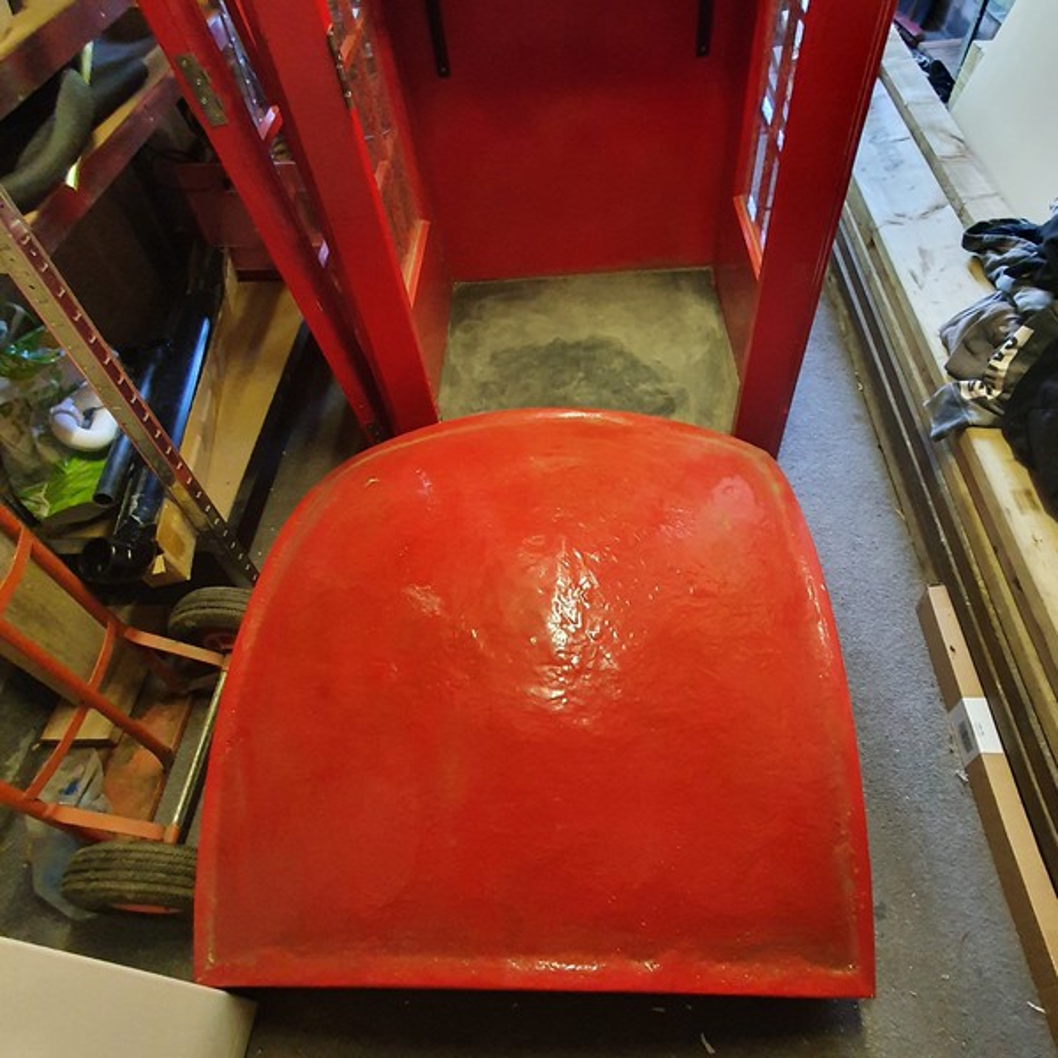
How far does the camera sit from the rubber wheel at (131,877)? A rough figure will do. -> 2.0 m.
